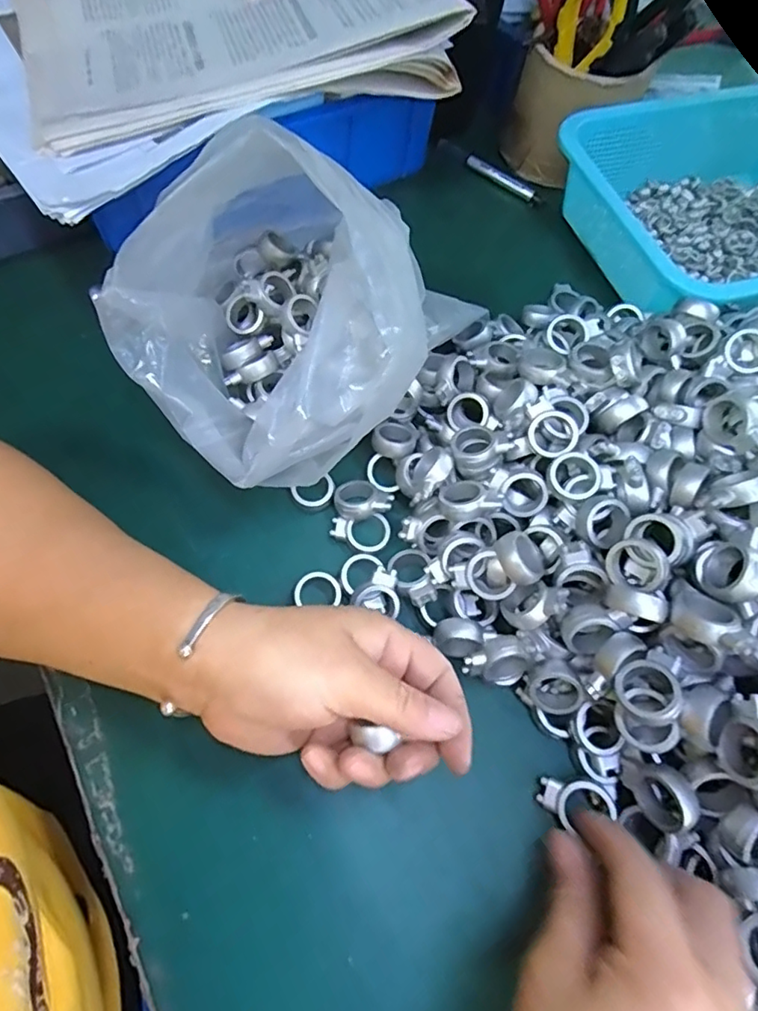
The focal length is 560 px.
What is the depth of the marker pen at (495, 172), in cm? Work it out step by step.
Edge pixels: (438, 143), (540, 201)
True size parallel to the image plane ~ 10.3 cm
Size in the image = sqrt((540 - 438)**2 + (201 - 143)**2) = 117 px
Distance = focal length * true size / size in the image = 560 * 10.3 / 117 = 49.3 cm
